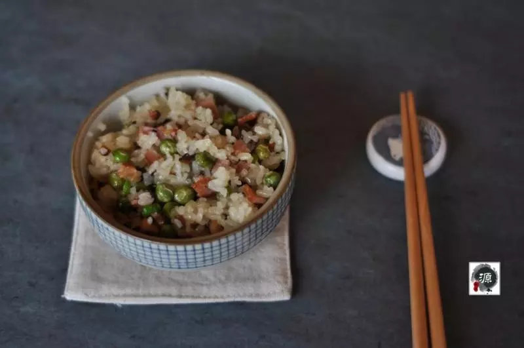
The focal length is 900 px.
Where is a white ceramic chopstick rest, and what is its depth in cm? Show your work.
Position in the image: (393, 147)
Edge pixels: (365, 147), (447, 146)
Apparent size = sqrt((447 - 365)^2 + (147 - 146)^2) = 82 px
Physical size: about 4.8 cm
Distance = focal length * physical size / apparent size = 900 * 4.8 / 82 = 52.7 cm
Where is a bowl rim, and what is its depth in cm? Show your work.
Position in the image: (157, 77)
Edge pixels: (71, 166), (295, 146)
Apparent size = sqrt((295 - 71)^2 + (166 - 146)^2) = 225 px
Physical size: about 11.8 cm
Distance = focal length * physical size / apparent size = 900 * 11.8 / 225 = 47.2 cm
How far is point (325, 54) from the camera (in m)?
0.603
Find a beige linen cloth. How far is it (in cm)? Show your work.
Position in the image: (175, 285)
Edge pixels: (67, 271), (289, 275)
Apparent size = sqrt((289 - 67)^2 + (275 - 271)^2) = 222 px
Physical size: about 11.9 cm
Distance = focal length * physical size / apparent size = 900 * 11.9 / 222 = 48.2 cm
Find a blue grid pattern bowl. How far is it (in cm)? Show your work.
Position in the image: (193, 245)
Edge pixels: (132, 259), (244, 82)
Apparent size = sqrt((244 - 132)^2 + (259 - 82)^2) = 209 px
Physical size: about 10.8 cm
Distance = focal length * physical size / apparent size = 900 * 10.8 / 209 = 46.5 cm
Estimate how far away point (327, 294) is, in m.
0.485
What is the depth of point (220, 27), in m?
0.619
